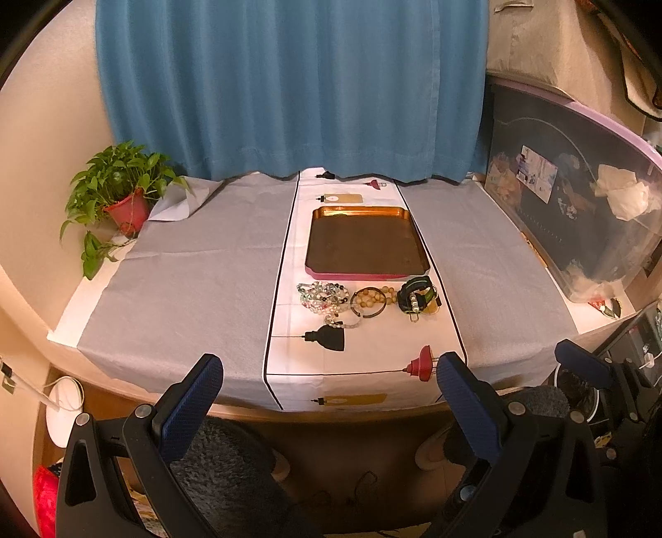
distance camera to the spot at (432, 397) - 0.428 meters
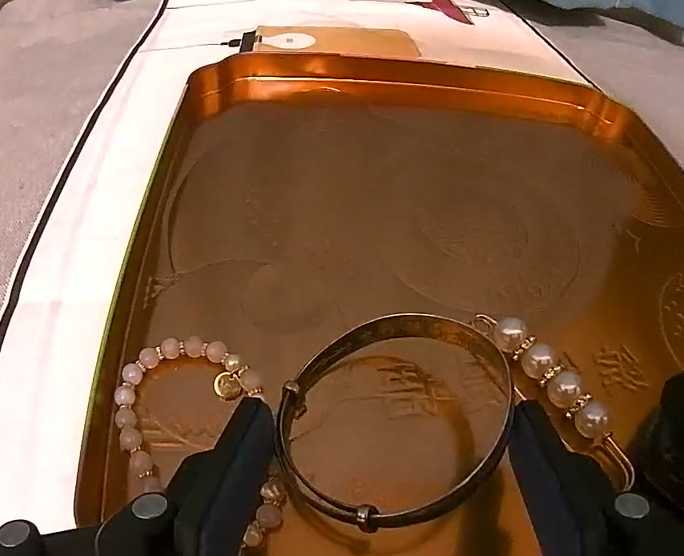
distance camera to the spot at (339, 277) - 0.171 meters
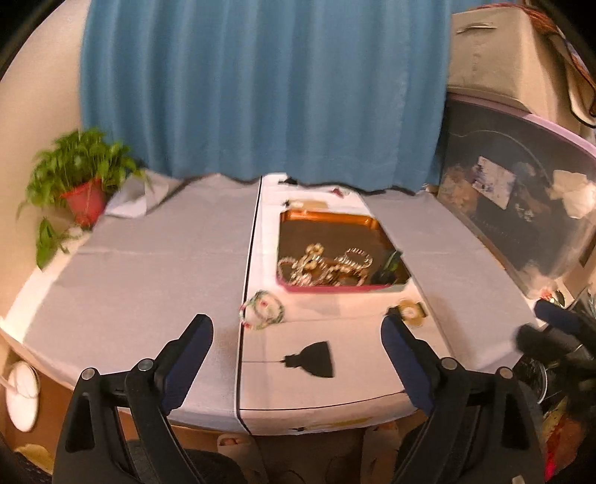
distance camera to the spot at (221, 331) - 0.304 meters
